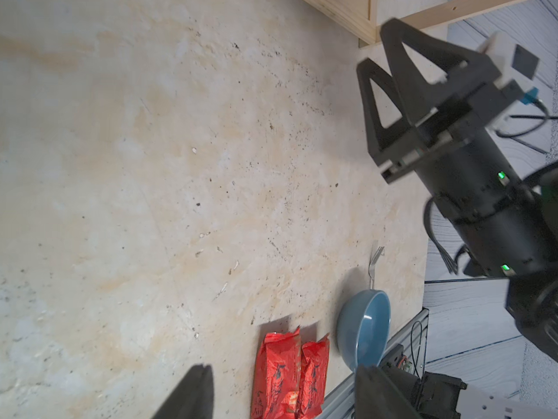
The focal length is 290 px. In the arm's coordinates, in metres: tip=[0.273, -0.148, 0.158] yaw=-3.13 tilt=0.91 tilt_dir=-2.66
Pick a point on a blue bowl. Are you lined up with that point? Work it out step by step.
Blue bowl: at (372, 300)
Going straight down, the gripper lands at: (108, 276)
Offset right in the picture ≈ 0.312 m
Offset up in the picture ≈ -0.100 m
Picture right, in the arm's axes = (cos(yaw), sin(yaw)) = (cos(-3.13), sin(-3.13)) = (-1.000, -0.012)
Picture up, in the arm's axes = (-sin(yaw), cos(yaw)) = (0.012, -1.000)
Move = offset right · picture right + offset up · picture up = 0.312 · (-1.000, -0.012) + (-0.100) · (0.012, -1.000) = (-0.313, 0.096) m
Goal = tip + move = (0.273, -0.148) + (-0.313, 0.096) = (-0.040, -0.052) m
Length of the move = √((-0.313)² + 0.096²) = 0.327 m
Lined up (within 0.02 m)? 0.327 ≥ 0.02, so no
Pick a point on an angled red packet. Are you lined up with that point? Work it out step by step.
Angled red packet: at (279, 354)
Going straight down, the gripper lands at: (108, 276)
Offset right in the picture ≈ 0.148 m
Offset up in the picture ≈ -0.110 m
Picture right, in the arm's axes = (cos(yaw), sin(yaw)) = (cos(-3.13), sin(-3.13)) = (-1.000, -0.012)
Picture up, in the arm's axes = (-sin(yaw), cos(yaw)) = (0.012, -1.000)
Move = offset right · picture right + offset up · picture up = 0.148 · (-1.000, -0.012) + (-0.110) · (0.012, -1.000) = (-0.149, 0.108) m
Goal = tip + move = (0.273, -0.148) + (-0.149, 0.108) = (0.124, -0.040) m
Length of the move = √((-0.149)² + 0.108²) = 0.184 m
Lined up (within 0.02 m)? 0.184 ≥ 0.02, so no
